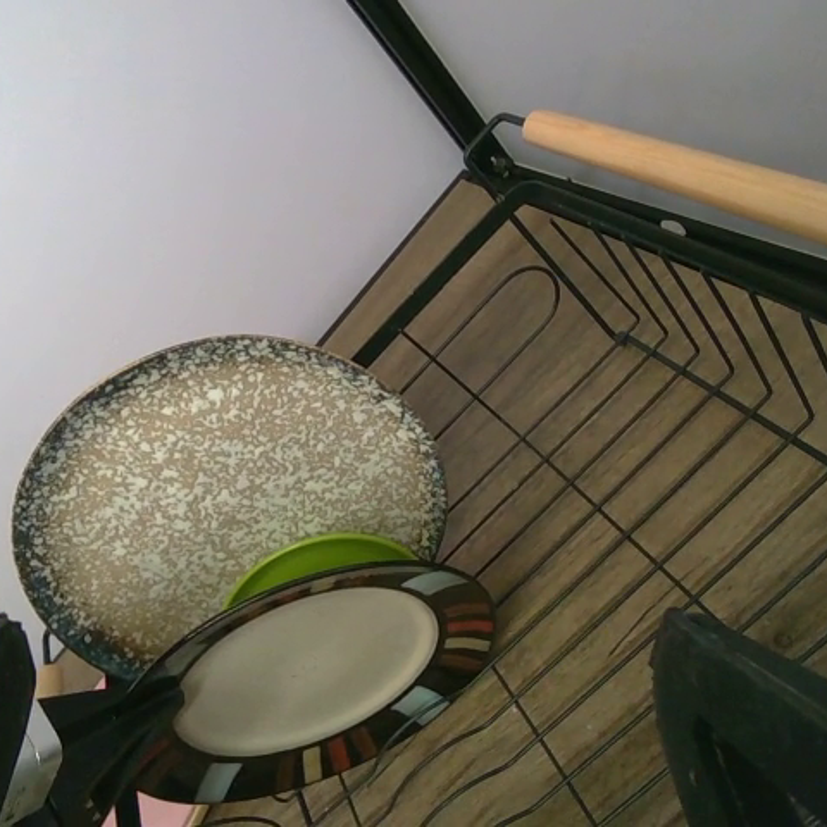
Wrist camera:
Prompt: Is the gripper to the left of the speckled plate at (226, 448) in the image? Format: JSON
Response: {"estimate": false}

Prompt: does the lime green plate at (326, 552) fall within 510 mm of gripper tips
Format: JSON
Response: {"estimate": true}

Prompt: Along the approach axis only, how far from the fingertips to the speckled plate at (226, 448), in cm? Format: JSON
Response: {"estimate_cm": 29.5}

